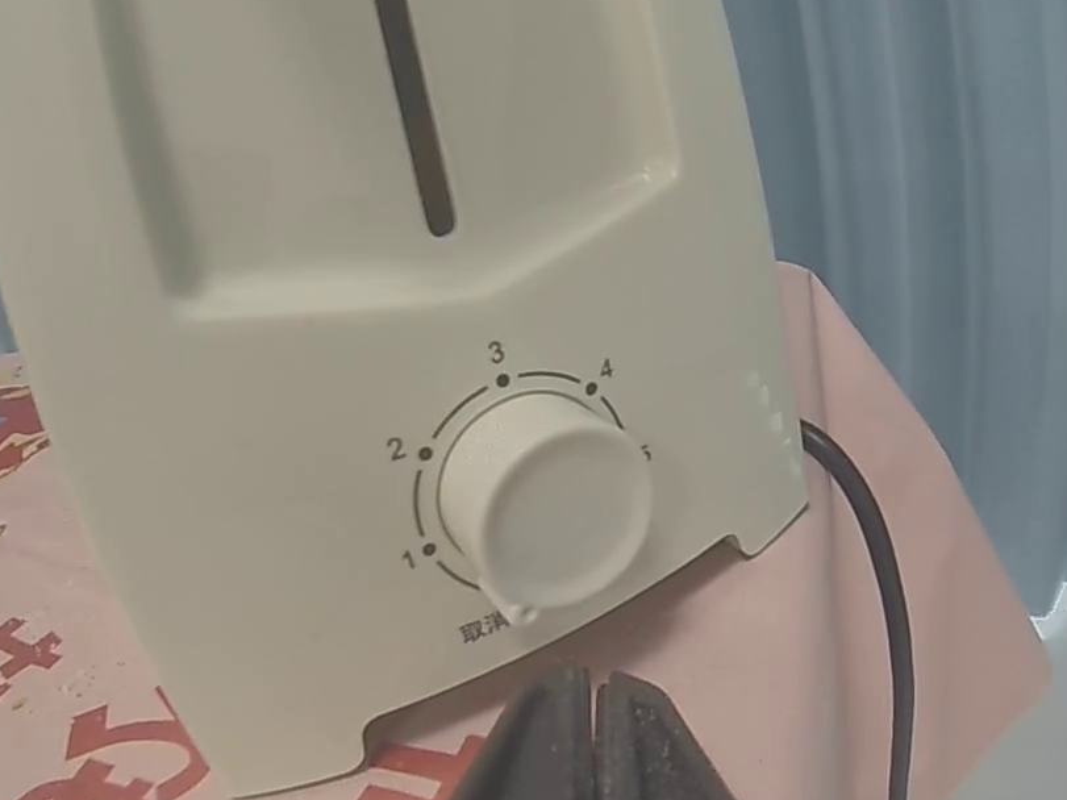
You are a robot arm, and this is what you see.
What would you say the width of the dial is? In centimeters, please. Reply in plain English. Just about 2.9 centimeters.
